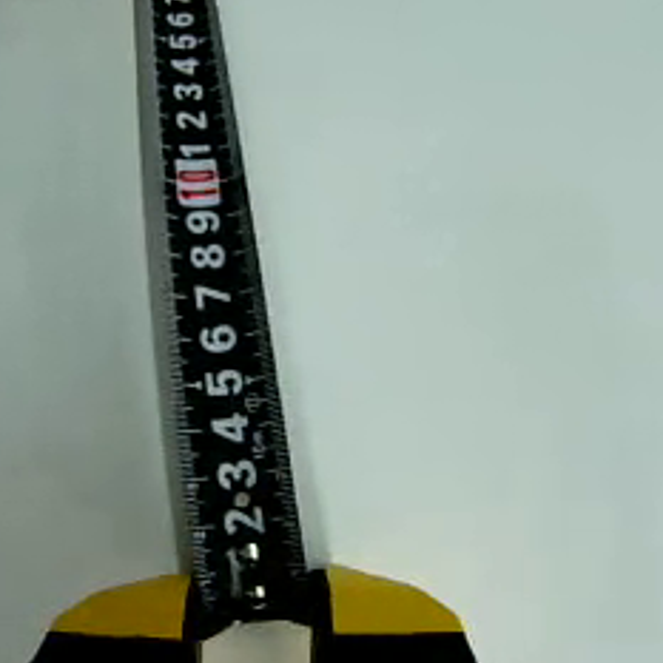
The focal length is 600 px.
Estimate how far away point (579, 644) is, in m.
0.114
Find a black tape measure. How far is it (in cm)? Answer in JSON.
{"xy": [246, 561], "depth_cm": 10.6}
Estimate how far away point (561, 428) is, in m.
0.135
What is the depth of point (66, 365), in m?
0.142
